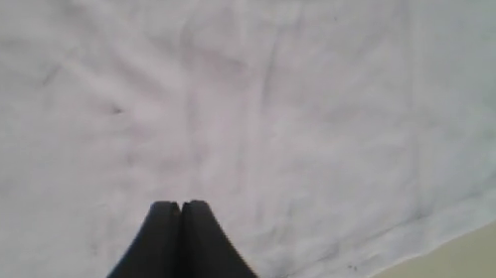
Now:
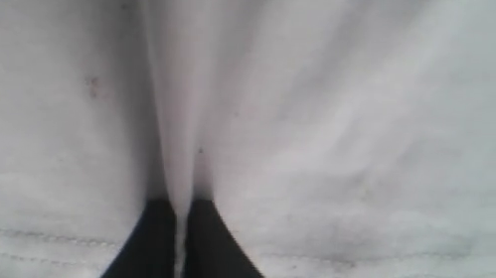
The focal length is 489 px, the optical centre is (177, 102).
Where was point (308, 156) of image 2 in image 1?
[246, 226]
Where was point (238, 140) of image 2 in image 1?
hidden
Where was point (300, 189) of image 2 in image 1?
[248, 244]
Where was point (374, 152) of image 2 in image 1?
[274, 214]
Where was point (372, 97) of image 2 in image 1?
[263, 190]
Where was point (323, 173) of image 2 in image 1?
[255, 232]
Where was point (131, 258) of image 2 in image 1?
on the gripper
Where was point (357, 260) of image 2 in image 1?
[287, 272]
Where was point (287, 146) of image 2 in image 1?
[235, 225]
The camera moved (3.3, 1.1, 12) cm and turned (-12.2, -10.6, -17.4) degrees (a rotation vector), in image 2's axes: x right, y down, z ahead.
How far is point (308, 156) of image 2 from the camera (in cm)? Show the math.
Match in image 1: (246, 226)
Lens distortion: small
Corrected for the turn = (246, 226) rotated by (12.2, 10.6, 17.4) degrees = (311, 152)
Disparity in y = 152 − 156 = -4 px, too small to triangulate
Depth by eye ≈ 11.5 cm
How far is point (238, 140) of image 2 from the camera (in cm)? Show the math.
Match in image 1: hidden, so can't triangulate
Depth by eye ≈ 11.2 cm
